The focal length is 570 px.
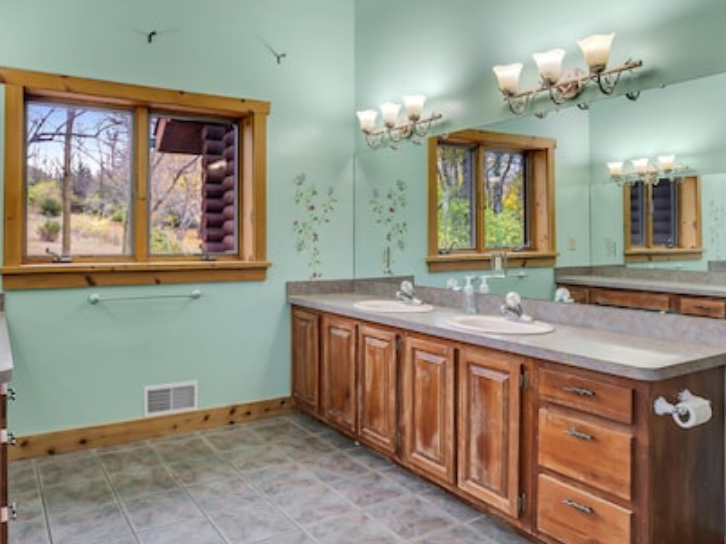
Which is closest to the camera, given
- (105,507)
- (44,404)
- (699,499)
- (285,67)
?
(699,499)

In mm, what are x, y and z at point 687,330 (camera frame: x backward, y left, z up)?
(-2325, -1220, -217)

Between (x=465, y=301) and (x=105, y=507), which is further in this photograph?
(x=465, y=301)

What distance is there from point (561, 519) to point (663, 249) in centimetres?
111

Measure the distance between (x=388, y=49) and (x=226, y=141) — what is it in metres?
1.24

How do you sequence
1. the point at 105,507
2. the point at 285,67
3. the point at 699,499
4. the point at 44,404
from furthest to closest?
the point at 285,67 > the point at 44,404 > the point at 105,507 > the point at 699,499

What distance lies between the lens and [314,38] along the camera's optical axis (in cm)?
389

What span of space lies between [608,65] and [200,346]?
2677mm

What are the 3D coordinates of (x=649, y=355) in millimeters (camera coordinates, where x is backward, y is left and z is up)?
(-2061, -958, -278)

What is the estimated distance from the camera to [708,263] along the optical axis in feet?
7.36

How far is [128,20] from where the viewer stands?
10.5ft

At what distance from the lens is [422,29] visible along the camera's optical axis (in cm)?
351

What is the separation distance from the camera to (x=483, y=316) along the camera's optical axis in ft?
10.1

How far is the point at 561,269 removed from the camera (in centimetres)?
278

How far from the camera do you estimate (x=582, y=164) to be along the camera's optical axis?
105 inches

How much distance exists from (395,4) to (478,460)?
2814 mm

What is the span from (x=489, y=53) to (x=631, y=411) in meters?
2.00

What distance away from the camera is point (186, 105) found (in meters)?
3.40

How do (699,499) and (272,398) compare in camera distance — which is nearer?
(699,499)

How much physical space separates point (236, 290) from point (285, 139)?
1.07m

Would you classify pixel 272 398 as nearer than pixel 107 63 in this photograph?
No

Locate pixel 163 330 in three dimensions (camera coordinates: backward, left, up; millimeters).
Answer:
(-3416, 1227, -355)

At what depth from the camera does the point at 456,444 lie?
262 cm
